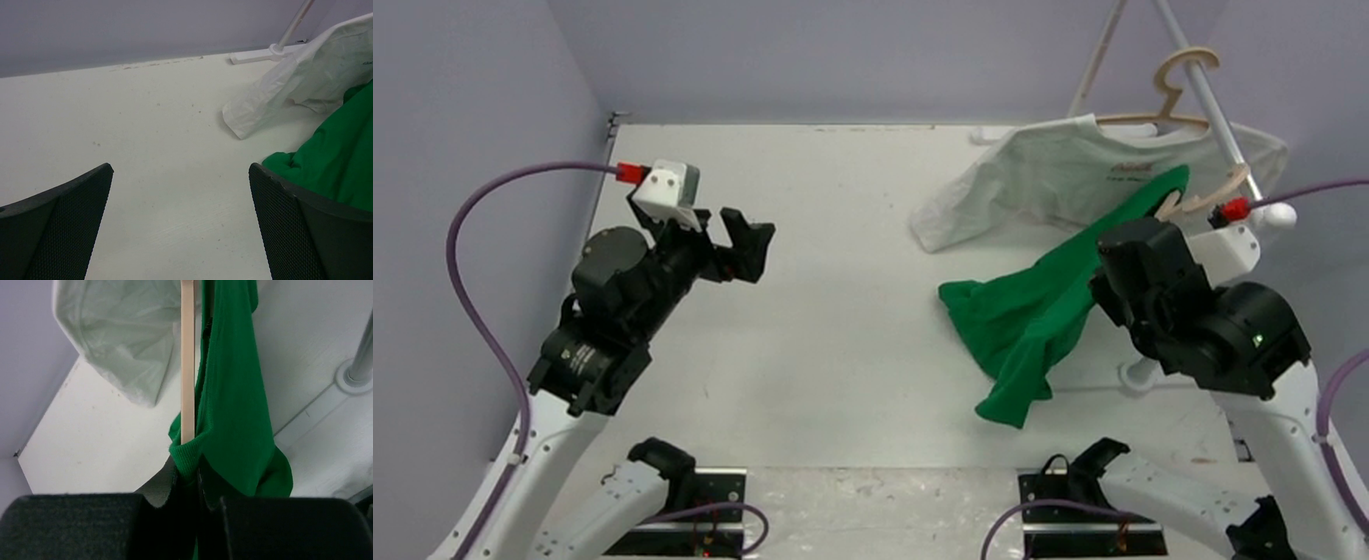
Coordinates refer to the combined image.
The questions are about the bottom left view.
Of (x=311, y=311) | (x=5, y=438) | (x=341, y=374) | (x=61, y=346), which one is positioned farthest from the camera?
(x=5, y=438)

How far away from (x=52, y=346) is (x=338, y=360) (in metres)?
0.720

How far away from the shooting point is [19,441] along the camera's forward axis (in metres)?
0.889

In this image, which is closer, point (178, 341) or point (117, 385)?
point (117, 385)

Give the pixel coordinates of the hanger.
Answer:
(187, 367)

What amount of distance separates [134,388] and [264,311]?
0.971 feet

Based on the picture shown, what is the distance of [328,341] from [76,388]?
670 millimetres

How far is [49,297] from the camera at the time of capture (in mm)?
558

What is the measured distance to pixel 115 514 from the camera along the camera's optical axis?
1.29 inches

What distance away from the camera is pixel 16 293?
0.513 metres

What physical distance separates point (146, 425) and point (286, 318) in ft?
1.253

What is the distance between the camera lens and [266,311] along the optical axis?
1.401ft

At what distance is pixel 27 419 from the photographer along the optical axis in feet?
2.700

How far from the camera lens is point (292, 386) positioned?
0.408 metres

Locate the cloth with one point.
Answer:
[233, 397]

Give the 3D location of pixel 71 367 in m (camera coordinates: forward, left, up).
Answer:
(0.723, 0.381, 0.179)

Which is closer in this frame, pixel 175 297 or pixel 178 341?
pixel 175 297

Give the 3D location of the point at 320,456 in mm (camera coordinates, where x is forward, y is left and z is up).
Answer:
(389, -221, -56)

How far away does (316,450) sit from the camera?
1.285 feet
